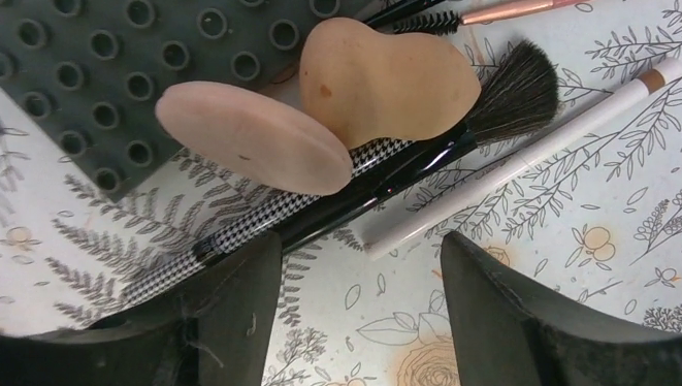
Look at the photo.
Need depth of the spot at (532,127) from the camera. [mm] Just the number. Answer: 148
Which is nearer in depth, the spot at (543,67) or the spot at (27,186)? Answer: spot at (543,67)
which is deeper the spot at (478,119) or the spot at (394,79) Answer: spot at (478,119)
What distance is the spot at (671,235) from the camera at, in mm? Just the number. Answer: 170
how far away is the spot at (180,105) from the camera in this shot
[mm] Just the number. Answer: 117
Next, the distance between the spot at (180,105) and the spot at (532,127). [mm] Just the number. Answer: 111
